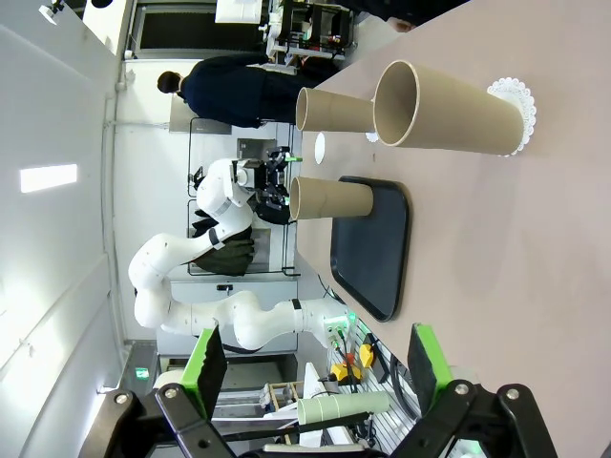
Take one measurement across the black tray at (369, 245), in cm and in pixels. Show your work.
Physical size ~ 26.4 cm
Edges: (361, 305), (377, 181)
Size in the image = sqrt((377 - 361)**2 + (305 - 181)**2) = 125 px
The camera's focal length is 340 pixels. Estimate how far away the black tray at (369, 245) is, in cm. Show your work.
Depth = focal length * physical size / size in the image = 340 * 26.4 / 125 = 71.8 cm
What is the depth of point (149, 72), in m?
3.660
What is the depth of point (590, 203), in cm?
24.4
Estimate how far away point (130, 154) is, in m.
3.896
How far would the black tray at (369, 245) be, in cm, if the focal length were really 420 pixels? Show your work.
Depth = focal length * physical size / size in the image = 420 * 26.4 / 125 = 88.7 cm
